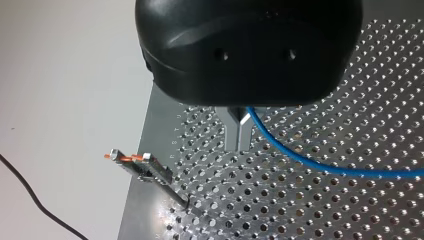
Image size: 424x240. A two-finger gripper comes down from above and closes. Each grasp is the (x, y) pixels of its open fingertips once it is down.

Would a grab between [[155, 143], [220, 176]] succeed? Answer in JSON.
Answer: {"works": false, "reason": "slips"}

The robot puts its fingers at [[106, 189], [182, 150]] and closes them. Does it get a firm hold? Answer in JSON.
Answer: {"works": true}

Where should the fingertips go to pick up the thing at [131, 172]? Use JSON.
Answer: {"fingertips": [[141, 187], [147, 149]]}

